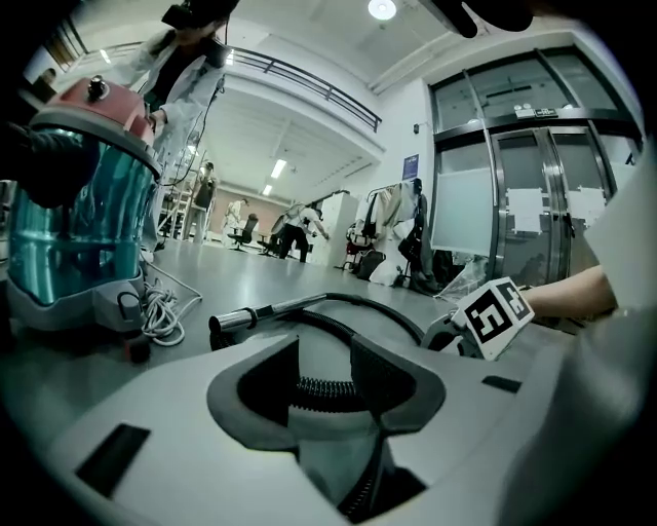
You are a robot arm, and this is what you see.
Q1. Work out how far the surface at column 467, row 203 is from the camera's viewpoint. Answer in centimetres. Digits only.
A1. 169.1

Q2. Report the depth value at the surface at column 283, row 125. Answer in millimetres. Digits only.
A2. 2292

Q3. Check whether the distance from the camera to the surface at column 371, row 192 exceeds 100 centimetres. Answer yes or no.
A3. yes

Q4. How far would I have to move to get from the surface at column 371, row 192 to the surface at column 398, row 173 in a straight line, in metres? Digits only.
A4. 0.607

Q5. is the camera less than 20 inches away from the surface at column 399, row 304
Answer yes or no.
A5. no

